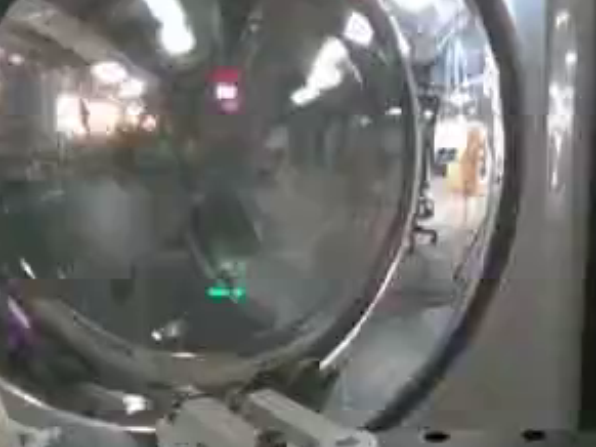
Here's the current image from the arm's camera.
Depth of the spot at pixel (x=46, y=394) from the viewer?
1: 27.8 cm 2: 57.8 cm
2: 57.8 cm

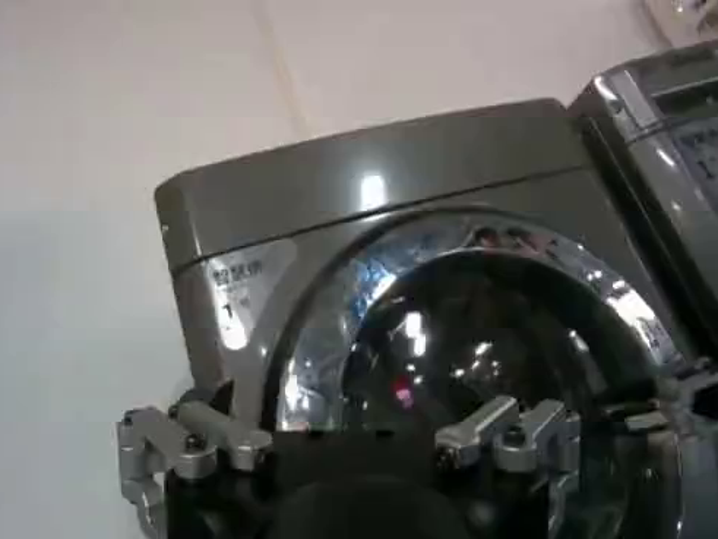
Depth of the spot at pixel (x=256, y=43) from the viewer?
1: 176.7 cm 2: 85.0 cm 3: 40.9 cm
1: 176.7 cm

